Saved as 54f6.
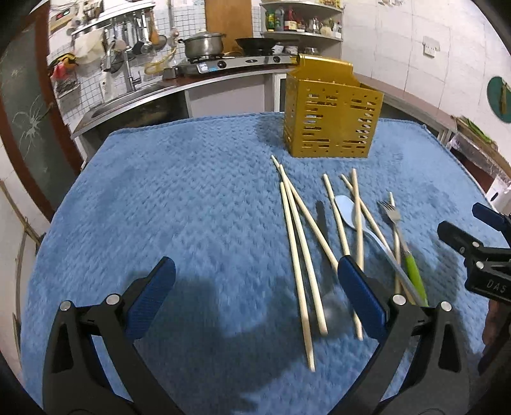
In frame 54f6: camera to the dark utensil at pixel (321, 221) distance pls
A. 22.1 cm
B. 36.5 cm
A
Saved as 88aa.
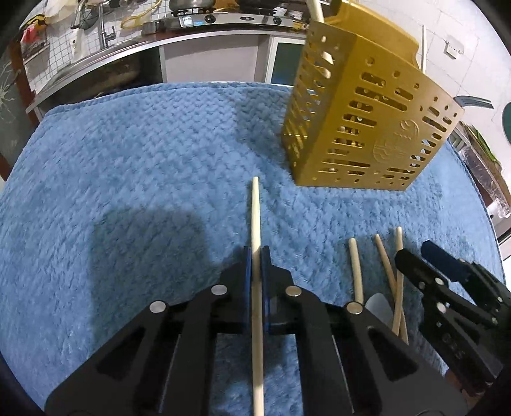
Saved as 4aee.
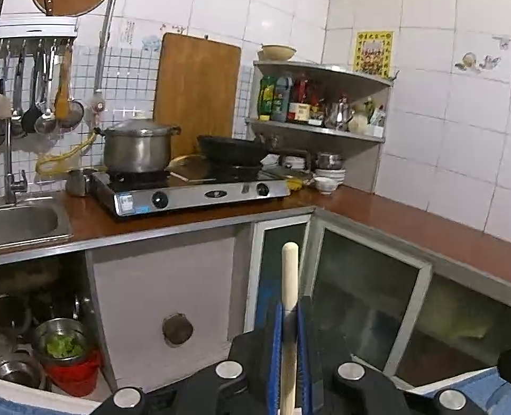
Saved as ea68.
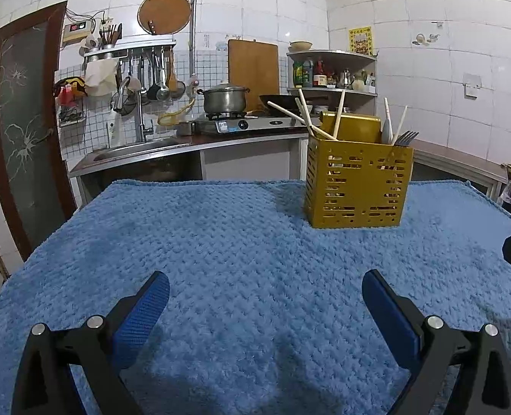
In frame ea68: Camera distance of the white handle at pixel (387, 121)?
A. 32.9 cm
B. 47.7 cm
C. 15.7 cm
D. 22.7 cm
A
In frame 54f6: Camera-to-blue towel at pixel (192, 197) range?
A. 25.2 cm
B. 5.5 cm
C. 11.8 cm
A
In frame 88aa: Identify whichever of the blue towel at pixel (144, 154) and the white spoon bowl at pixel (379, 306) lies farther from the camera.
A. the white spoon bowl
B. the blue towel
B
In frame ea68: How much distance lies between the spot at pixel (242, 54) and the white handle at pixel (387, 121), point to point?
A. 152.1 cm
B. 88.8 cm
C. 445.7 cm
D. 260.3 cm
A
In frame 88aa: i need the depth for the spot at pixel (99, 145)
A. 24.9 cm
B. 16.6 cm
B
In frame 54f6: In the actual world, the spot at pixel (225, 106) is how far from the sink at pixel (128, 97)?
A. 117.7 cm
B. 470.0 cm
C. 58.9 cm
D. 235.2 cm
C
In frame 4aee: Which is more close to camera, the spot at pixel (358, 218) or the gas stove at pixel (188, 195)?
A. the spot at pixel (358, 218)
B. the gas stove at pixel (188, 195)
B
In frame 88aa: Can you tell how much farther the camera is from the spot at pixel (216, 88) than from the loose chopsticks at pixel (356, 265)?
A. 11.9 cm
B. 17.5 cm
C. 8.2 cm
A
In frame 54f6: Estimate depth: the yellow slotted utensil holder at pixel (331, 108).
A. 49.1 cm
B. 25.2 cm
B
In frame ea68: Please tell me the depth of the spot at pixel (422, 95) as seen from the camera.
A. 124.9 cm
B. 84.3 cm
A
